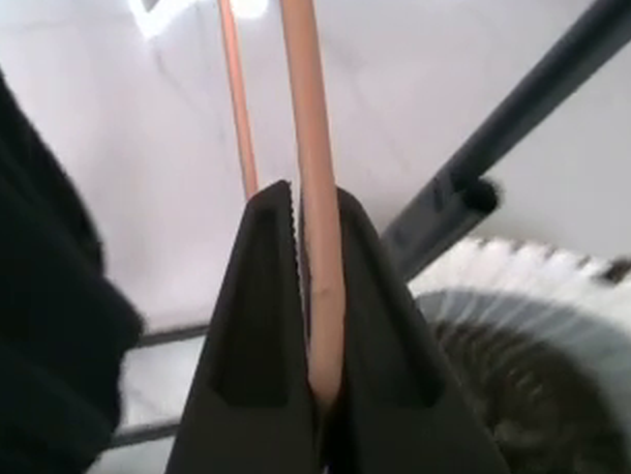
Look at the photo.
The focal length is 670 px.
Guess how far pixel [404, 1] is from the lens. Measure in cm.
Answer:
127.9
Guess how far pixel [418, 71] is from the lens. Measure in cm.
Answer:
125.3
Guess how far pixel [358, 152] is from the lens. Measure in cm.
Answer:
119.1
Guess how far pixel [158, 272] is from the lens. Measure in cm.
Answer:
107.2
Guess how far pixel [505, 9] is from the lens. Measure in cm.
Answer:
132.0
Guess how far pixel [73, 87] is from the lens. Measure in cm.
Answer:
111.3
